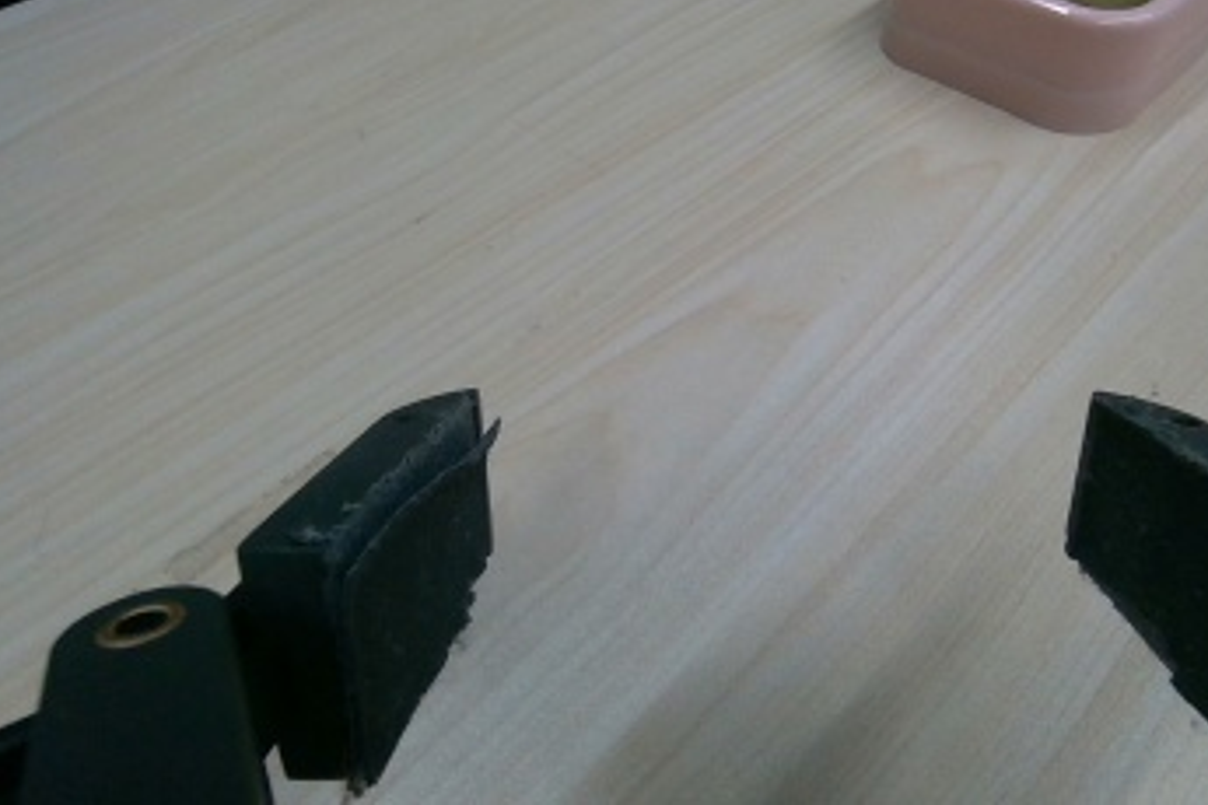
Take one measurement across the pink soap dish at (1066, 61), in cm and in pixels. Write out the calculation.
Real size ≈ 9.4 cm
Opposite edges: (887, 49), (1202, 49)
Apparent size = 1202 - 887 = 315 px
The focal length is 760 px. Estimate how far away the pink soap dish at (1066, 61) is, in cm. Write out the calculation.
Distance from the camera = focal length × real size / apparent size = 760 × 9.4 / 315 = 22.7 cm
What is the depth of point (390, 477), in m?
0.073
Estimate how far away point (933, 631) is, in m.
0.143
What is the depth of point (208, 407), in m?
0.185
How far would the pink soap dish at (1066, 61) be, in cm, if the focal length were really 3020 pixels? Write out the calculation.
Distance from the camera = focal length × real size / apparent size = 3020 × 9.4 / 315 = 90.1 cm
